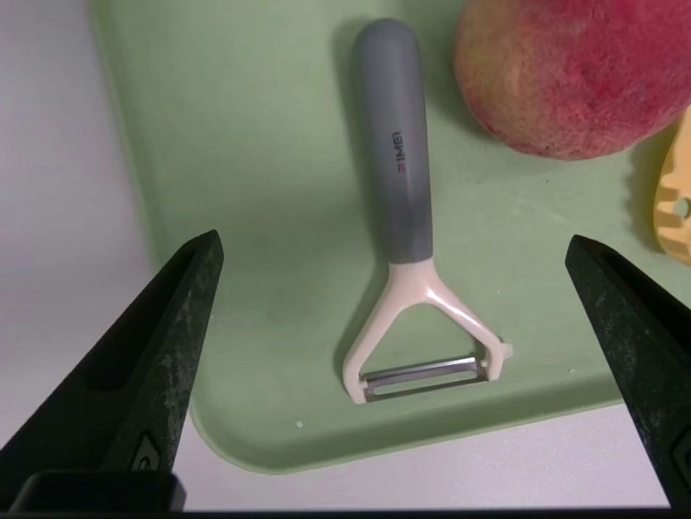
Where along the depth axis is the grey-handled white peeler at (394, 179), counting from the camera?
About 17 centimeters.
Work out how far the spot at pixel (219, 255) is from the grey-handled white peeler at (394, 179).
About 7 centimeters.
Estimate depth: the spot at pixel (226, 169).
About 18 centimeters.
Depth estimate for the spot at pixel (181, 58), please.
About 17 centimeters.
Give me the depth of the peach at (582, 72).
About 12 centimeters.
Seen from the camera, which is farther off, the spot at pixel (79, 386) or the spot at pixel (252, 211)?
The spot at pixel (252, 211).
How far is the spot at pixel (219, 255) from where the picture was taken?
About 12 centimeters.
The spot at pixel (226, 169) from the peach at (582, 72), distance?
About 12 centimeters.
